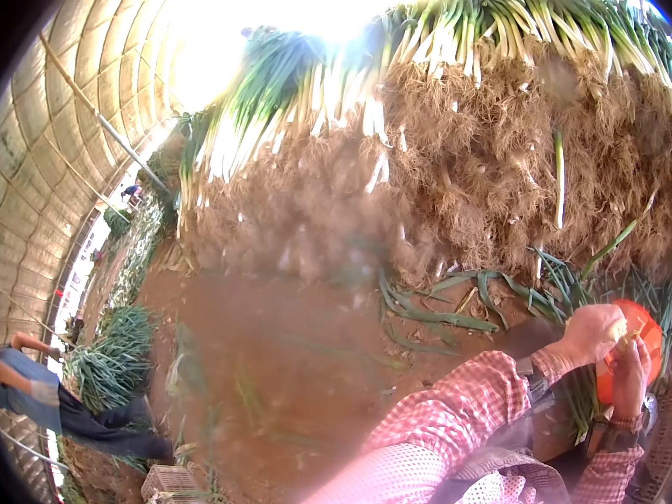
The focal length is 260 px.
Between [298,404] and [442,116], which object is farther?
[298,404]

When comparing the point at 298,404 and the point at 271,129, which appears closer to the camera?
the point at 298,404

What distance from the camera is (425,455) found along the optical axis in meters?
0.171

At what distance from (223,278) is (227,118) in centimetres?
104.4

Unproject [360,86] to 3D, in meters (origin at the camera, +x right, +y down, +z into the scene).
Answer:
(0.063, -0.519, 0.689)

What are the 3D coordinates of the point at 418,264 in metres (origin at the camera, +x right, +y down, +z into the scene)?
(0.288, 0.041, 0.867)

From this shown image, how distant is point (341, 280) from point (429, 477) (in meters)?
0.907

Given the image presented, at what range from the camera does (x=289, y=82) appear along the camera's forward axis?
0.903m

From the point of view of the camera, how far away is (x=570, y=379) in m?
0.436

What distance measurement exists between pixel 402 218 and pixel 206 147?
3.184ft

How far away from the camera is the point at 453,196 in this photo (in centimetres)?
68.0

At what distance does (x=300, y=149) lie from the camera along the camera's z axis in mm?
786

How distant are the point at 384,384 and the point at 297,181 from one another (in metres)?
0.733

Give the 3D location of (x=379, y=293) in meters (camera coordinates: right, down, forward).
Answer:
(0.163, 0.156, 0.956)

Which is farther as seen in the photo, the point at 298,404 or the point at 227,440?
the point at 227,440

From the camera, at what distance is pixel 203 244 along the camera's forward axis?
1.433 meters

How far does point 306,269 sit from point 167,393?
1364mm

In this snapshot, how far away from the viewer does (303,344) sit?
0.952 metres

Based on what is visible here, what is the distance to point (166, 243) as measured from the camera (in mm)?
2812

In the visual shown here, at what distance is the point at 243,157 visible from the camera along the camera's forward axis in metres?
0.998

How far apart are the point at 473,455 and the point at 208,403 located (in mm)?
1345
